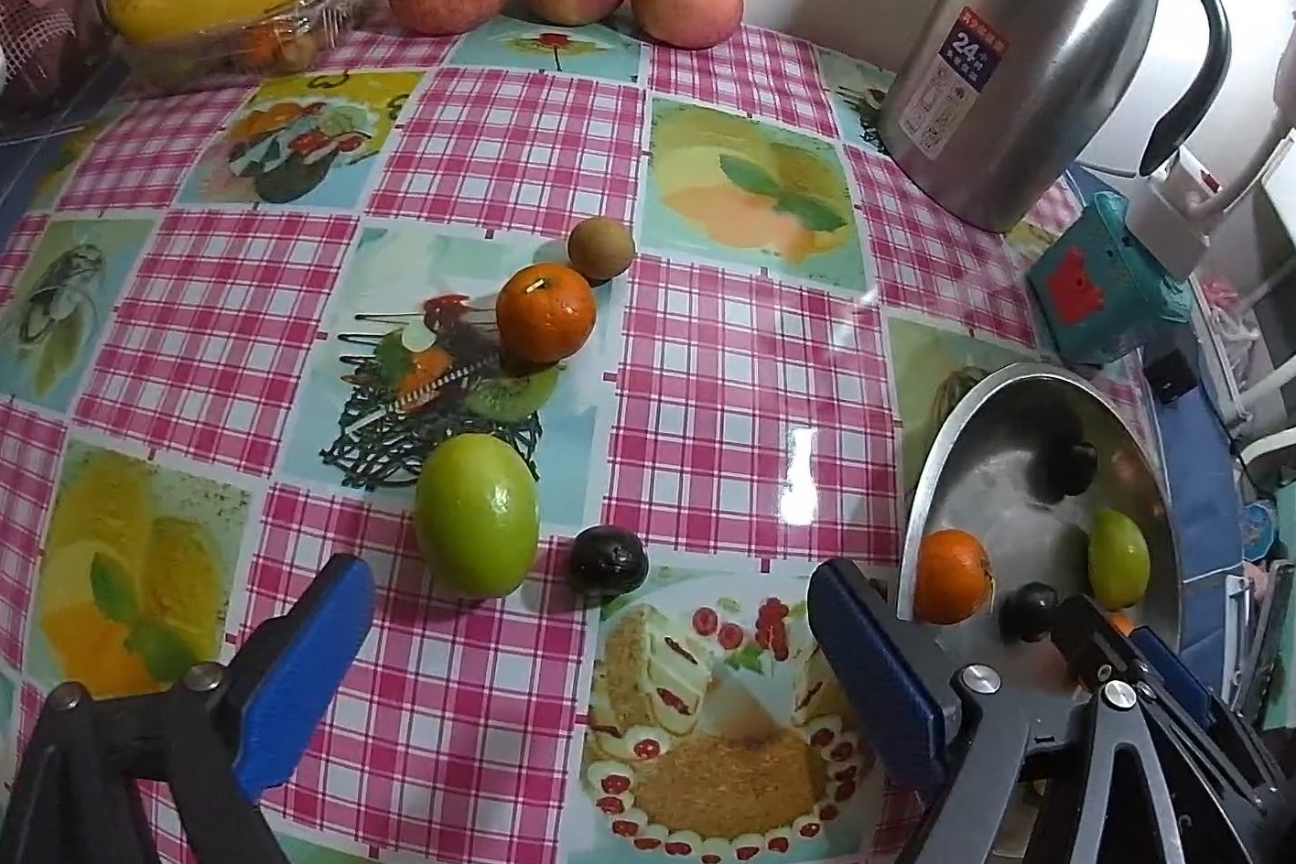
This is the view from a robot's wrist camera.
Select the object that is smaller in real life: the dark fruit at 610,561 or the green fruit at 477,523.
the dark fruit
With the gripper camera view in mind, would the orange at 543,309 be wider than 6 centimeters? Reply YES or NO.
NO
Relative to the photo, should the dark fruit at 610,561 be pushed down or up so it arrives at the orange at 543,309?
up
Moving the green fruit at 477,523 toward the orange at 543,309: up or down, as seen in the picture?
up
